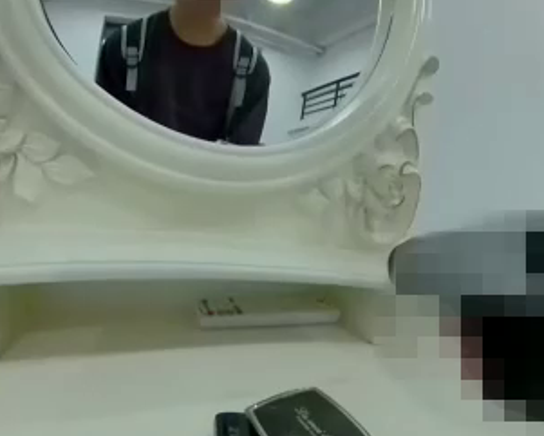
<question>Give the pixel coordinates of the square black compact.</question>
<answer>(311, 420)</answer>
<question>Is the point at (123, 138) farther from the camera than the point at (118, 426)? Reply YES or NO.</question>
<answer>YES</answer>
